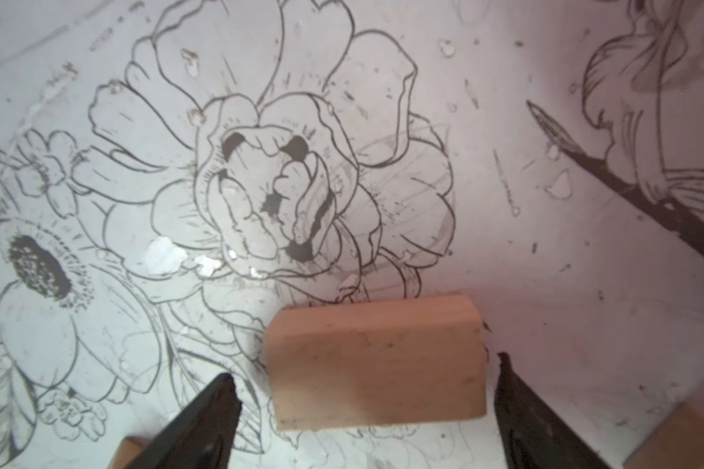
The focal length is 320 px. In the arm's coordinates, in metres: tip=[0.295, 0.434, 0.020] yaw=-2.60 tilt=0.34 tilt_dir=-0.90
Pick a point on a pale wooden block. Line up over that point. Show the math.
Pale wooden block: at (373, 362)
Spot straight below the gripper: (366, 392)
Error right in the image ≈ 0.002 m
Error up in the image ≈ 0.013 m
Image right, in the arm's axes = (cos(yaw), sin(yaw)) = (cos(-2.60), sin(-2.60)) = (-0.857, -0.516)
Image up, in the arm's axes = (-sin(yaw), cos(yaw)) = (0.516, -0.857)
Move = error right × image right + error up × image up = 0.002 × (-0.857, -0.516) + 0.013 × (0.516, -0.857) = (0.005, -0.012) m
Goal = tip + move = (0.295, 0.434) + (0.005, -0.012) = (0.300, 0.422) m
Length of the move = √(0.005² + (-0.012)²) = 0.013 m
Lined up before the move (within 0.02 m)? 0.013 < 0.02, so yes
